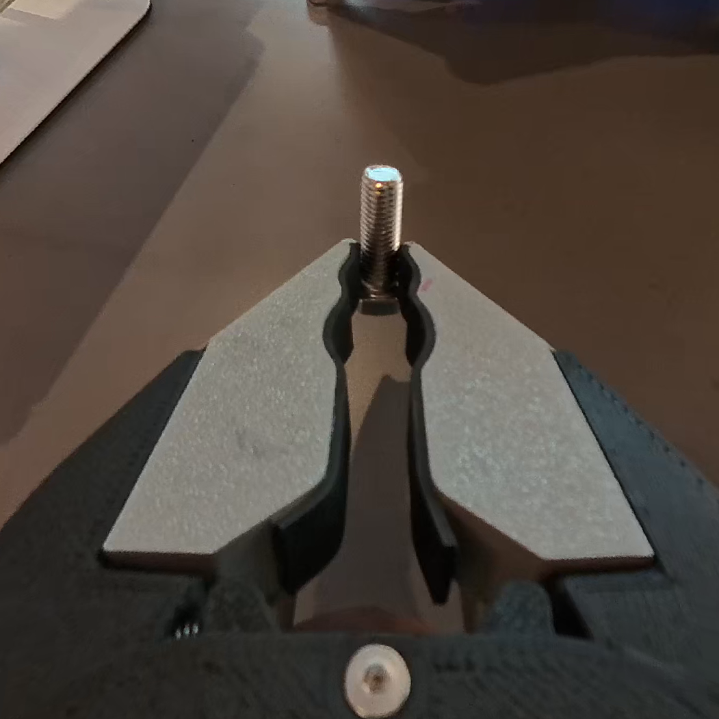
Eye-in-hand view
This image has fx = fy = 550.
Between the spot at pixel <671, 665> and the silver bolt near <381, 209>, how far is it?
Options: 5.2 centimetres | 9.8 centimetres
9.8 centimetres
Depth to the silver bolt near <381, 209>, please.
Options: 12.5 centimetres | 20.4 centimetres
12.5 centimetres
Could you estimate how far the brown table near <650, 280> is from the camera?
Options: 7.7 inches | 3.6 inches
7.7 inches
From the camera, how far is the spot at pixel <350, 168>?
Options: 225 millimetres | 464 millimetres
225 millimetres
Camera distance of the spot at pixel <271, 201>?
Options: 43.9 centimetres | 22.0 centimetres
22.0 centimetres
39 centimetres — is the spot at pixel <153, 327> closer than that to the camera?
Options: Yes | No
Yes
